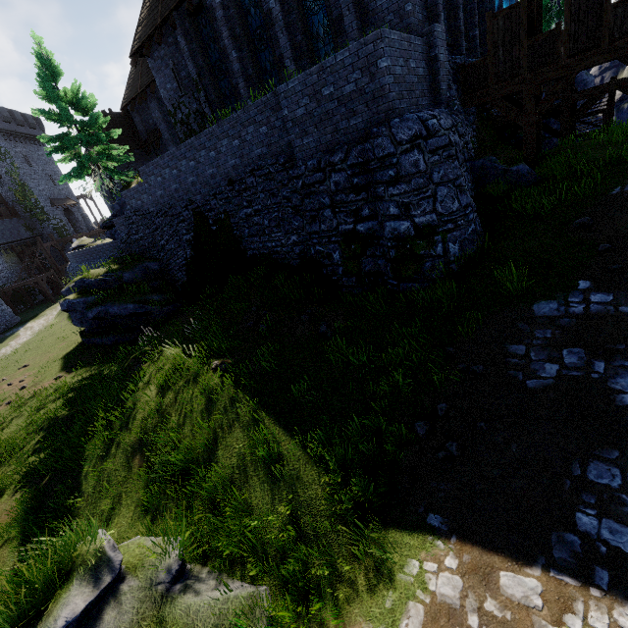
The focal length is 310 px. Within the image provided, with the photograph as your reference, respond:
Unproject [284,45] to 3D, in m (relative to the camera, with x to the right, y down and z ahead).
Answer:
(-1.23, -11.04, 12.91)

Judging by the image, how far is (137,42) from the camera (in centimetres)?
1734

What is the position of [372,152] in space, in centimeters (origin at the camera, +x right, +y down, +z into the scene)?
(157, -435, 846)

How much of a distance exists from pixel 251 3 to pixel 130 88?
1653 centimetres

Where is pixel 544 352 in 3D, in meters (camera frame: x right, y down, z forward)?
(4.10, 0.69, 5.60)

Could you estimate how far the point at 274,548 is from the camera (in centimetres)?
518

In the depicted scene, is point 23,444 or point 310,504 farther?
point 23,444

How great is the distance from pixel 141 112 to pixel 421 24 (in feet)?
75.5

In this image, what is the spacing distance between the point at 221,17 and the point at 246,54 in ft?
5.84

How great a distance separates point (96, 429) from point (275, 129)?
1075 centimetres

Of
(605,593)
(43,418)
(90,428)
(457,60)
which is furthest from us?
(457,60)

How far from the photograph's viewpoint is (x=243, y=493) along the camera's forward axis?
6.10 meters

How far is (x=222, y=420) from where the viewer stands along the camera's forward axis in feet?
24.5

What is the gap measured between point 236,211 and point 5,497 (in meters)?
11.6

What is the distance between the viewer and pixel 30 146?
44.8 metres

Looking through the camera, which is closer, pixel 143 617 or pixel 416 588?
pixel 416 588

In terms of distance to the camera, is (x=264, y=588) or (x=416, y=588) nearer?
(x=416, y=588)

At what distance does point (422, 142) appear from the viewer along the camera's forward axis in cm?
776

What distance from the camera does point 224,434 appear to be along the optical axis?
23.6 feet

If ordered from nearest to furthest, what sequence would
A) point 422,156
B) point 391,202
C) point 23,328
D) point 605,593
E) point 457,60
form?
point 605,593
point 422,156
point 391,202
point 457,60
point 23,328

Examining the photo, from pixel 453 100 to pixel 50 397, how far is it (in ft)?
64.3

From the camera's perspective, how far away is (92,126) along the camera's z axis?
19234 millimetres

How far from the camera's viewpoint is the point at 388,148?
8.05 metres
